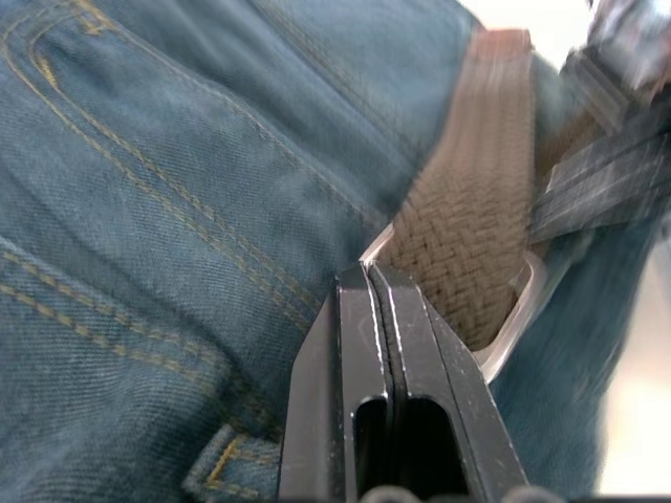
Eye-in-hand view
Q: How far does the spot at pixel (x=101, y=344) lie from the point of view of this shot in inches?
A: 3.1
Q: how far away is the silvery buckle at (x=519, y=315) from the camera in this shot
I need it in inches.
A: 4.1
Q: depth of the spot at pixel (x=67, y=208)
I need it in inches.
A: 3.5
Q: Range to the spot at pixel (x=51, y=248) in inches?
A: 3.4
Q: In this image, is the spot at pixel (x=70, y=274) over 2 inches away from the camera? Write 1 for yes and 0 for no.
A: 1
Q: Quick one: depth of the spot at pixel (x=74, y=210) in inches?
A: 3.5
Q: How much distance separates the camera from the spot at pixel (x=296, y=147) in inches?
A: 5.0
Q: How long would a straight line from the spot at pixel (x=101, y=344) to the silvery buckle at (x=519, y=315) be in inches?
A: 3.7
